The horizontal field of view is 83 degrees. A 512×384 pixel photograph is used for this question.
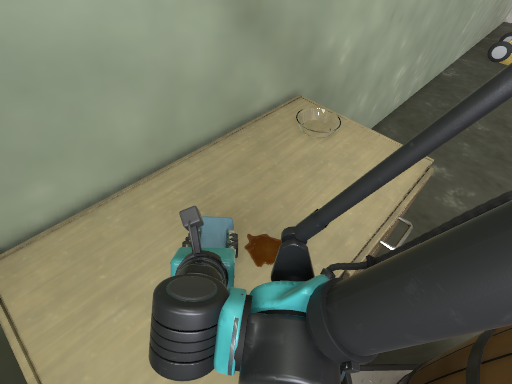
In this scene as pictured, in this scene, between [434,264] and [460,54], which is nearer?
[434,264]

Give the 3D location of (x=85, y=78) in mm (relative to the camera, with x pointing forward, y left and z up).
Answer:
(512, 303, 202)

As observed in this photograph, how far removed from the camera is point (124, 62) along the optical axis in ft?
1.793

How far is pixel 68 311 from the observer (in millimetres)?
494

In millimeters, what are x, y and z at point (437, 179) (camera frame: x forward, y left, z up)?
(1716, -1081, 74)

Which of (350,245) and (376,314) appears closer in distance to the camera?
(376,314)

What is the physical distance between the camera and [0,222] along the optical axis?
0.538 meters

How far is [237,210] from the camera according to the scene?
0.668 m

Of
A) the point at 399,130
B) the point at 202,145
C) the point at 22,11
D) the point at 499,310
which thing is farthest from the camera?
the point at 399,130

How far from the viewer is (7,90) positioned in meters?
0.441

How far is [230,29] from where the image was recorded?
0.686m

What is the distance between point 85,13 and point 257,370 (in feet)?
1.830

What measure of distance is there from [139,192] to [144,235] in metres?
0.129

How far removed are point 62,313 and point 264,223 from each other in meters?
0.406

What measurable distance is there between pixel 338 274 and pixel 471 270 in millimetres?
451

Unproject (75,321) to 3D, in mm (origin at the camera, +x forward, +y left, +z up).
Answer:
(484, 303, -218)

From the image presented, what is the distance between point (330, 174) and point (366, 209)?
136 millimetres

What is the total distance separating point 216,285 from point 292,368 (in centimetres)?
10.5

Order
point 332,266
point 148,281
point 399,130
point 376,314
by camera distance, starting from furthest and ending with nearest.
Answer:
1. point 399,130
2. point 148,281
3. point 332,266
4. point 376,314

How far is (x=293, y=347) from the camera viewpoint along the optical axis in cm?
23.3

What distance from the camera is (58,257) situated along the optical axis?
0.562 m

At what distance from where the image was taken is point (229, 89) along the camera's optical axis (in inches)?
31.19

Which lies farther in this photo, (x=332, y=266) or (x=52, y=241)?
(x=52, y=241)
